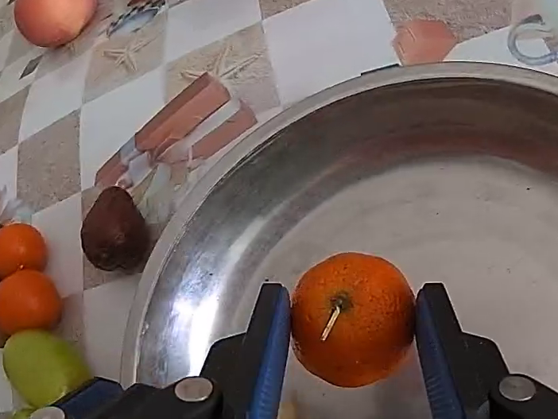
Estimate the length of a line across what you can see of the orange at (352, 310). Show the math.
Actual size ≈ 3.8 cm
Opposite edges: (352, 252), (352, 388)
Size in the image = 388 − 252 = 136 px
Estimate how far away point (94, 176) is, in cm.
26.4
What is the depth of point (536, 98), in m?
0.181
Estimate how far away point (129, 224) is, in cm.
21.6
